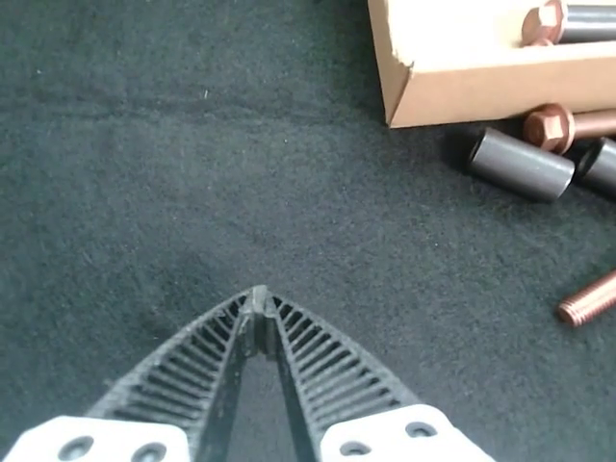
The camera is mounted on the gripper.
Distance to pixel (106, 47) exceeds distance to pixel (372, 213) by how much in centimeters?
About 4.3 centimetres further away.
distance from camera to the sleeve at (520, 163) in centimeters?
21.9 centimetres.
Give the depth of pixel (391, 390) relative to the camera. In centimeters, please.
Its depth is about 8.8 centimetres.
What depth would a depth sensor at the camera report for pixel (31, 59) in centimeters?
27.0 centimetres.
